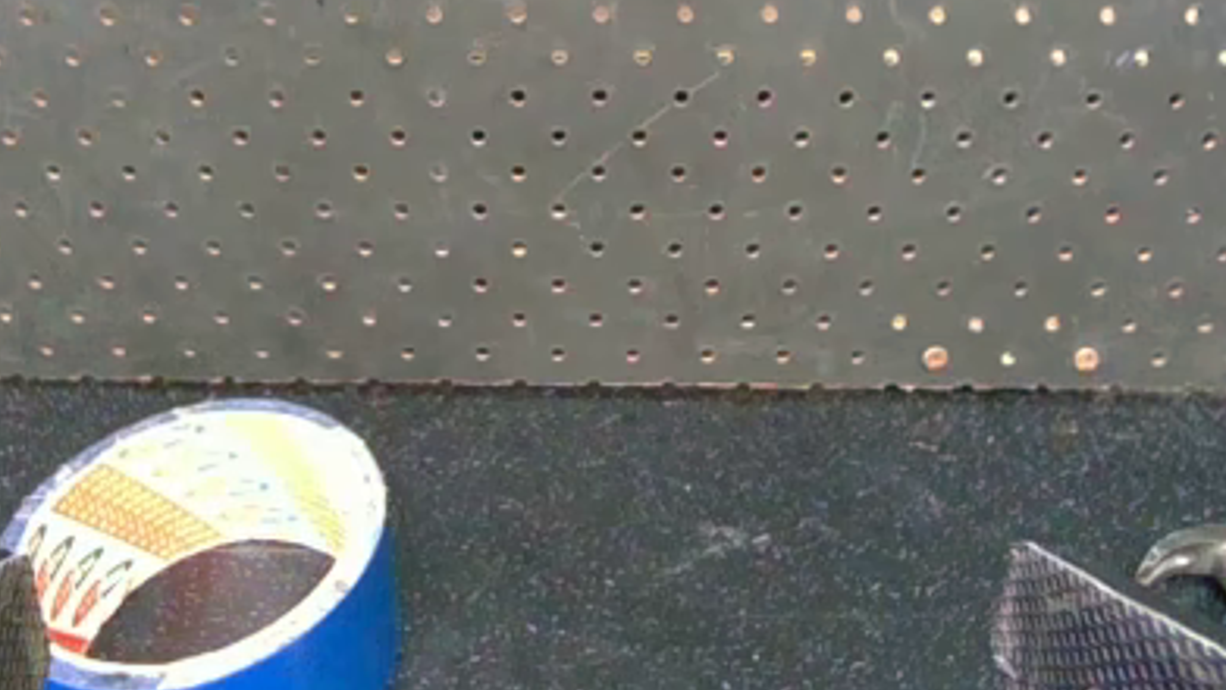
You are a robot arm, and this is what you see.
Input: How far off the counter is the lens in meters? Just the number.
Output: 0.23
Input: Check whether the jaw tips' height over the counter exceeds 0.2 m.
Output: No.
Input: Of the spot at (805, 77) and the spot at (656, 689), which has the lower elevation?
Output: spot at (656, 689)
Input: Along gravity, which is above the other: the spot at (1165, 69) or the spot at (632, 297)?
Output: spot at (1165, 69)
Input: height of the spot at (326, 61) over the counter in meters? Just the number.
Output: 0.11
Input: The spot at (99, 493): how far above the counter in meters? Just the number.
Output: 0.04
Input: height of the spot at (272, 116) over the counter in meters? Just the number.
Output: 0.10
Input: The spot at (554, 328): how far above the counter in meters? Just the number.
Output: 0.02
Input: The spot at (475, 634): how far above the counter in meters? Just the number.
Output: 0.00
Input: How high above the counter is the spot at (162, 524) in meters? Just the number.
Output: 0.02
